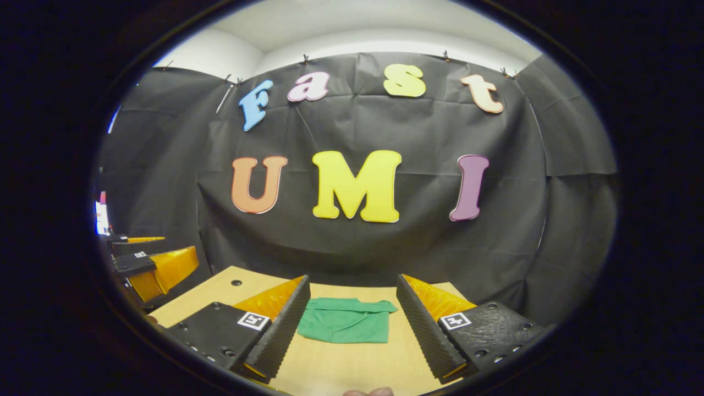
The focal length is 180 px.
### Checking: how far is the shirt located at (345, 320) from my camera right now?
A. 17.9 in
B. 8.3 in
A. 17.9 in

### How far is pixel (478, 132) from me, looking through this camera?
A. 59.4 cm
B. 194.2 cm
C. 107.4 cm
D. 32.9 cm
A. 59.4 cm

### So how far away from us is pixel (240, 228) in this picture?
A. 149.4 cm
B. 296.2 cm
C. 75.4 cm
C. 75.4 cm

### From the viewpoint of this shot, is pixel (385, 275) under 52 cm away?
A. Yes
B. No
B. No

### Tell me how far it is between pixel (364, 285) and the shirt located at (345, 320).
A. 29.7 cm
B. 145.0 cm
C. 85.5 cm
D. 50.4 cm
A. 29.7 cm

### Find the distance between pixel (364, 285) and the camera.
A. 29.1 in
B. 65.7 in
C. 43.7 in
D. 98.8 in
A. 29.1 in

